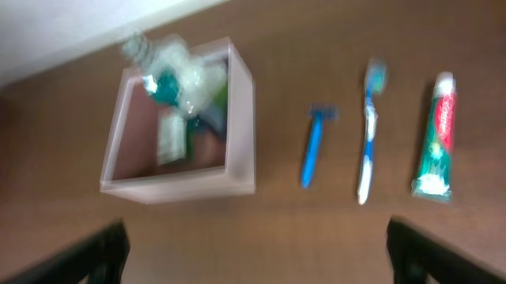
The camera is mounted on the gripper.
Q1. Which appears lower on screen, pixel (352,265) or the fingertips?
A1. pixel (352,265)

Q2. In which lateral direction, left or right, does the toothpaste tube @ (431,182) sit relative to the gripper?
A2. right

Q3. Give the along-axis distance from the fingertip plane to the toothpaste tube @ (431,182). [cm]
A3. 16.7

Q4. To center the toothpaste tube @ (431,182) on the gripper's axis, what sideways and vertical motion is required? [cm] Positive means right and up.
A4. [19.9, -8.8]

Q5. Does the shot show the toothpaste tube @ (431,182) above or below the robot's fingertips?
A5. above

